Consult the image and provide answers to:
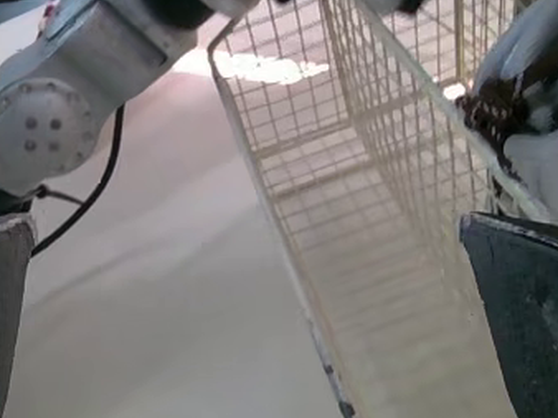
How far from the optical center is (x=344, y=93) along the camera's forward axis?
1.388 ft

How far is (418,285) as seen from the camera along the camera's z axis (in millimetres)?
339

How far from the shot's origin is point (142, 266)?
0.38 metres

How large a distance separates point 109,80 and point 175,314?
13.7 centimetres

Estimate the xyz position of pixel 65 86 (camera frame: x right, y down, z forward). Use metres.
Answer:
(-0.098, -0.056, 0.286)

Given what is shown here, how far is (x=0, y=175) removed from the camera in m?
0.30

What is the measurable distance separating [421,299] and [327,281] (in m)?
0.05

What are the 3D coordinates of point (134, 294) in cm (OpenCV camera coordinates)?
(-8.5, 5.0, 37.0)

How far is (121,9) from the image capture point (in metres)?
0.27

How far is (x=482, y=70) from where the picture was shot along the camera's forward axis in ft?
0.59

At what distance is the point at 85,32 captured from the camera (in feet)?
0.89

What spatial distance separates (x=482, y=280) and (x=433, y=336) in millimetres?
224

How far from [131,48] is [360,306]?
171 millimetres

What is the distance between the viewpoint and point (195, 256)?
1.253 ft

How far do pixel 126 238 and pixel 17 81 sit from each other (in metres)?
0.14

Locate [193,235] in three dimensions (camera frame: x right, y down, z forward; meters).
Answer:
(-0.054, 0.016, 0.394)

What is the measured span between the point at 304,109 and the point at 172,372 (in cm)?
20.6

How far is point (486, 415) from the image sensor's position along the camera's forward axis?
11.32 inches
